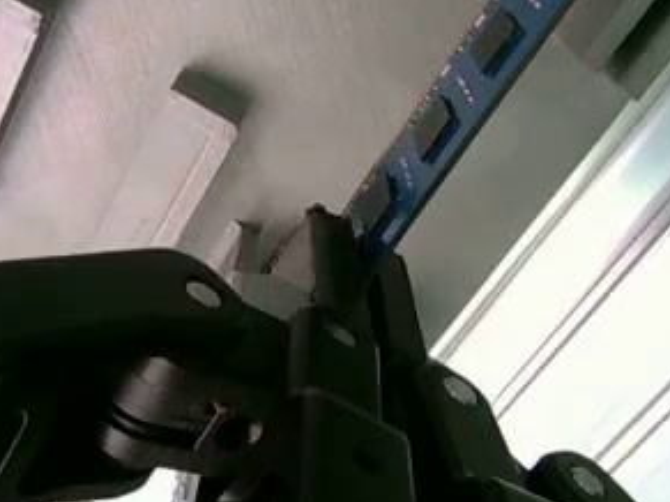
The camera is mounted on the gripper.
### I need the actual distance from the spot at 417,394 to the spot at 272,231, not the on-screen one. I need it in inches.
about 4.3 inches

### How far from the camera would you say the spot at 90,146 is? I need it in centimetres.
about 21.6 centimetres

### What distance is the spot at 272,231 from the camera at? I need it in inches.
about 8.9 inches

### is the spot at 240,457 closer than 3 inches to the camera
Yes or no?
no

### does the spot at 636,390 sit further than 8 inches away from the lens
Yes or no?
yes

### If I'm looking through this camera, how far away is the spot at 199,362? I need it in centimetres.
about 10.6 centimetres

